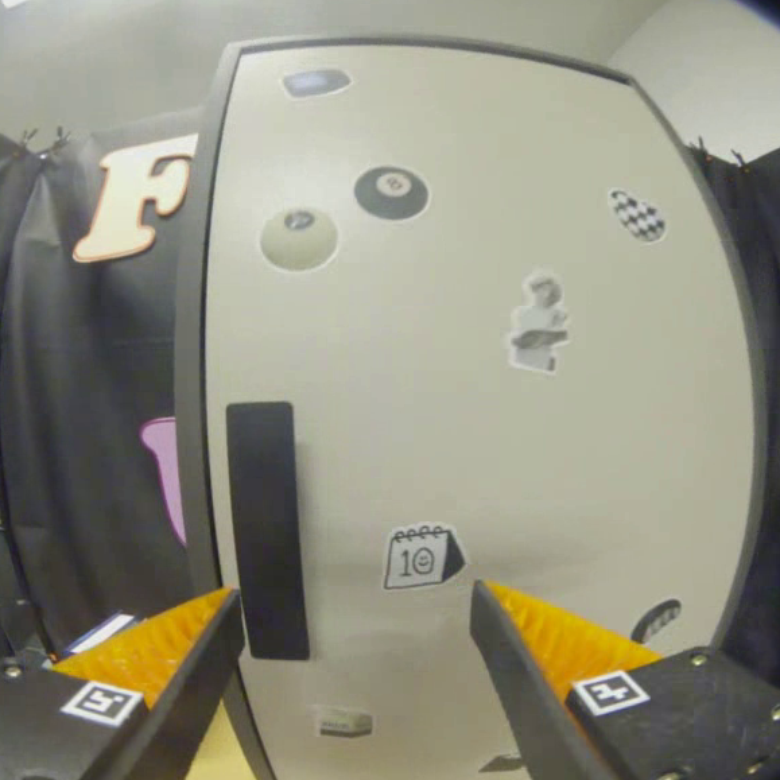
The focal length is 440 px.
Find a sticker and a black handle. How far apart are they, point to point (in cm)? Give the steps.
Sticker: pixel (423, 553), depth ≈ 21.2 cm
Black handle: pixel (262, 420), depth ≈ 18.4 cm
Difference in the image plane ≈ 10.6 cm
Depth difference = 21.2 − 18.4 = 2.8 cm
Total distance = √(difference in the image plane² + depth difference²) = √(10.6² + 2.8²) = 11.0 cm
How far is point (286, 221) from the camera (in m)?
0.211
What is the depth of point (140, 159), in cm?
65.6
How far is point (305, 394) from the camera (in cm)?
21.0
